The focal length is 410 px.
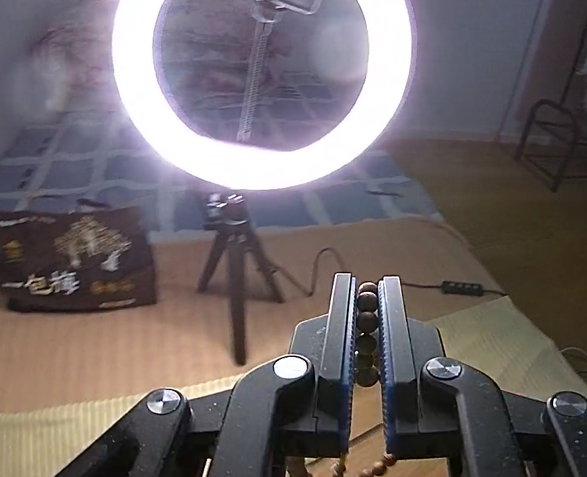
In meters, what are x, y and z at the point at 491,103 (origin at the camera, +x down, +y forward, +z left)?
(-0.703, 1.895, -1.039)

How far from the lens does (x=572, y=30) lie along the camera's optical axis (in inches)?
65.74

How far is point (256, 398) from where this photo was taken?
0.07 m

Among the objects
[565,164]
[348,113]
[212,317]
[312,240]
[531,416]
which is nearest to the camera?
[531,416]

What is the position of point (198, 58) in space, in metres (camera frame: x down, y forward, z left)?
(-0.480, 1.026, 0.275)

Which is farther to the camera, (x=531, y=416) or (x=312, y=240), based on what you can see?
(x=312, y=240)

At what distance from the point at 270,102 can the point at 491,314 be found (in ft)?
3.12

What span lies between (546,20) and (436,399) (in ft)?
7.59

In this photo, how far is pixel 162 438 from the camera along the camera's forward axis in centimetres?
6.5

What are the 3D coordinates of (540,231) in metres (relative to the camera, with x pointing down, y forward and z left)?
(-0.003, 1.365, -0.936)

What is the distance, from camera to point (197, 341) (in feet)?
1.63

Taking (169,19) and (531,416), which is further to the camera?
(169,19)

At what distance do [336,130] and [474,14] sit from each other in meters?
1.73

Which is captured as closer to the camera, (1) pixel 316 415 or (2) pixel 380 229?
(1) pixel 316 415

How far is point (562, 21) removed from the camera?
5.351 feet

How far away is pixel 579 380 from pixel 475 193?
1.22m

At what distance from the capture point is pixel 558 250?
1.28 metres

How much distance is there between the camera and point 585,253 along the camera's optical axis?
1.26m

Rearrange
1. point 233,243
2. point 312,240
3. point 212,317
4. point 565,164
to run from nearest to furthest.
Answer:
1. point 233,243
2. point 212,317
3. point 312,240
4. point 565,164

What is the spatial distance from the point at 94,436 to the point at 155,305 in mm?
209

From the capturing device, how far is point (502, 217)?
4.664 ft

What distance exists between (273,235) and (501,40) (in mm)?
1738

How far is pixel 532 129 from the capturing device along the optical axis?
201.3 cm
